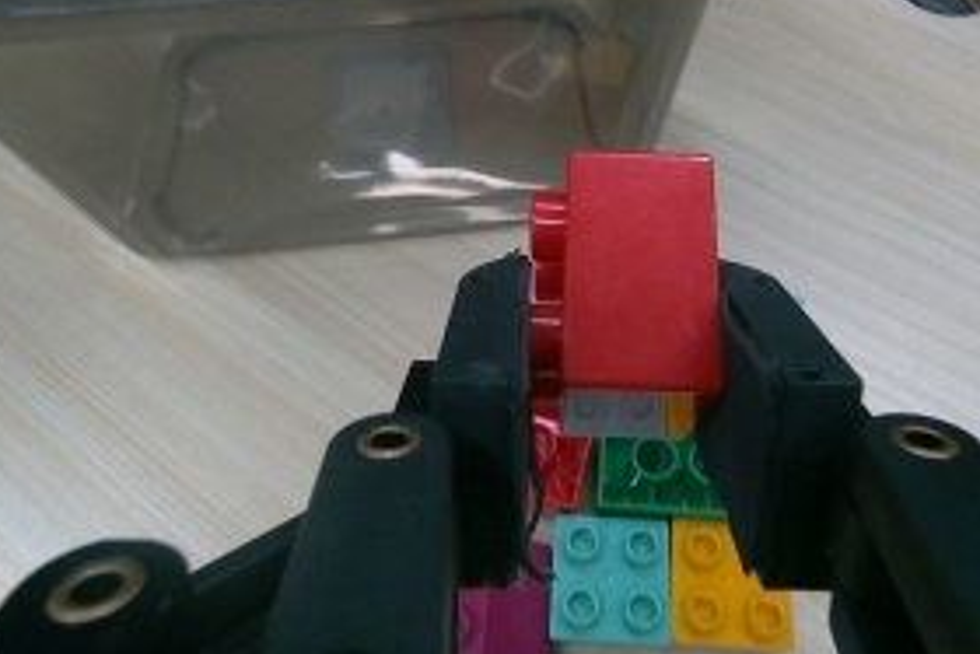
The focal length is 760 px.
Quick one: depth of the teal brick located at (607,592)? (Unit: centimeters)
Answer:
approx. 20.1 centimeters
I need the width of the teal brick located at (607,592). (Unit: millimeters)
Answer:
approx. 30 millimeters
